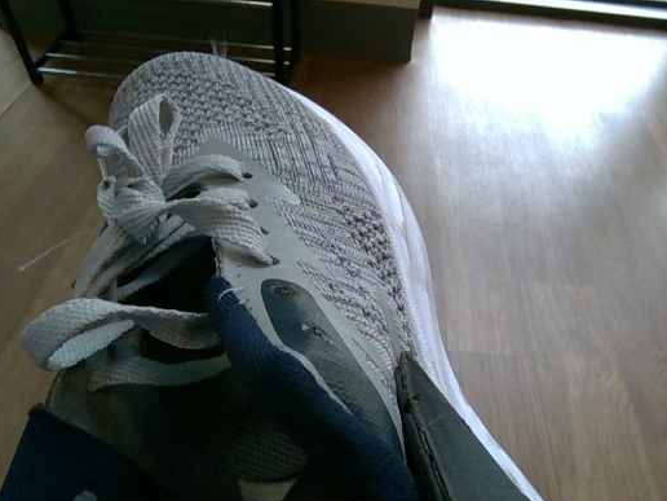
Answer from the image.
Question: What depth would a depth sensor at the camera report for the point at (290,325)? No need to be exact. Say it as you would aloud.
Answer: eight centimetres

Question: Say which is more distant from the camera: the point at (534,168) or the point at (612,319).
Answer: the point at (534,168)

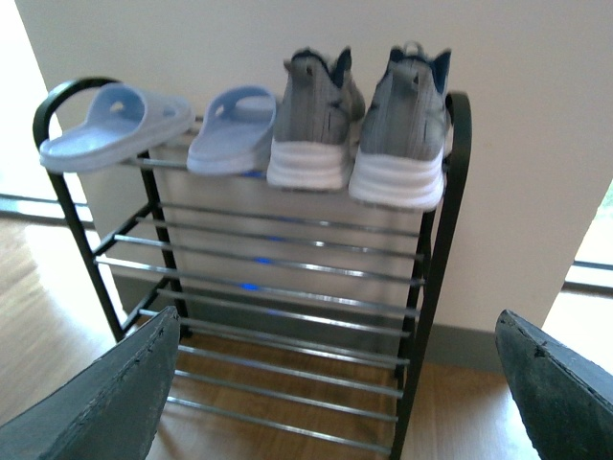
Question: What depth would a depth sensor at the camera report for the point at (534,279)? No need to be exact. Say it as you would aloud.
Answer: fifty-six centimetres

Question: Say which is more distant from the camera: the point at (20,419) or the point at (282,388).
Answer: the point at (282,388)

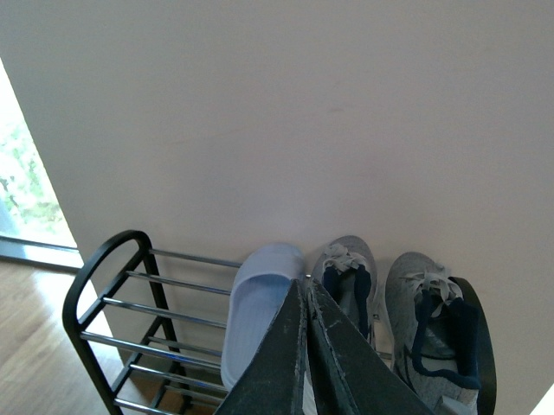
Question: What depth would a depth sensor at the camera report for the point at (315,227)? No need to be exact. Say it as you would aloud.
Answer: fifty-four centimetres

